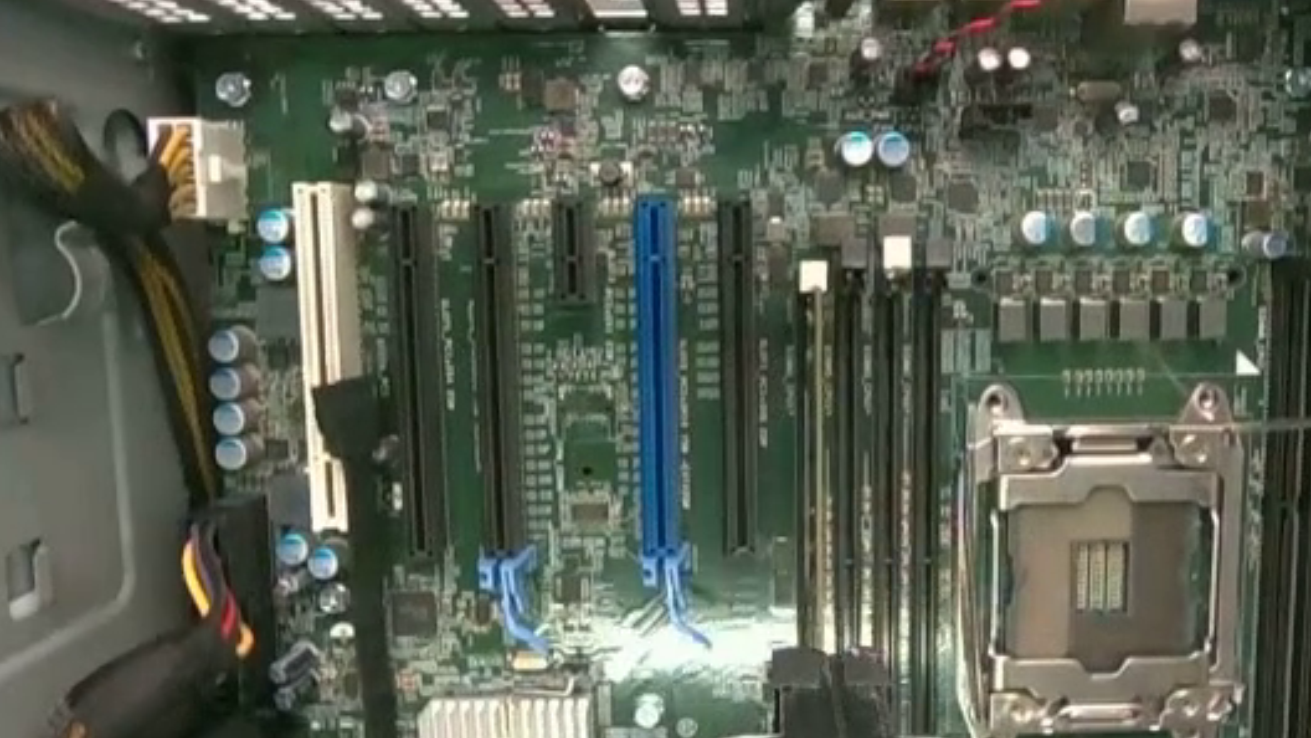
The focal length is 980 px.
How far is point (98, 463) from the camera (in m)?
0.218
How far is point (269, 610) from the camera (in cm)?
25.2
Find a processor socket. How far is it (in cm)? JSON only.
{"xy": [1106, 525], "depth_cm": 25.7}
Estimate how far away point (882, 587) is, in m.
0.259
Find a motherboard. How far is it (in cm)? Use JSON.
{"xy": [989, 369], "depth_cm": 25.5}
